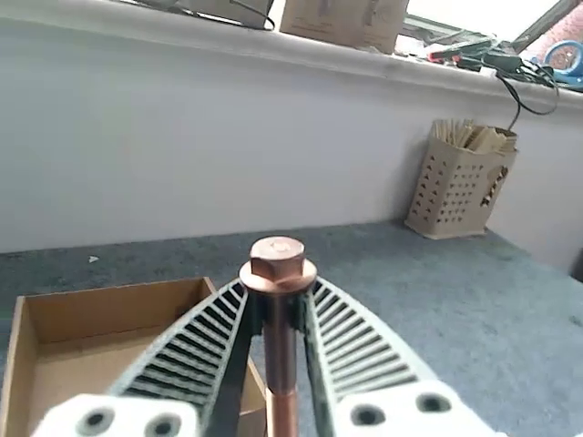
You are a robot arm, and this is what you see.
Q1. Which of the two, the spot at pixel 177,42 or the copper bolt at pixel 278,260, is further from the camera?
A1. The spot at pixel 177,42

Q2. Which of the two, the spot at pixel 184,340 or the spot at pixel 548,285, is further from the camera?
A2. The spot at pixel 548,285

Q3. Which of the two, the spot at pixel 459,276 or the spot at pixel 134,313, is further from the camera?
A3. The spot at pixel 459,276

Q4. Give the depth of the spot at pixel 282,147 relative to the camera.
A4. About 55.2cm

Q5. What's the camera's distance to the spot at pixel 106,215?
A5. About 48.3cm

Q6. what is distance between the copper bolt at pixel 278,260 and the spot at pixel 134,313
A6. About 30.9cm

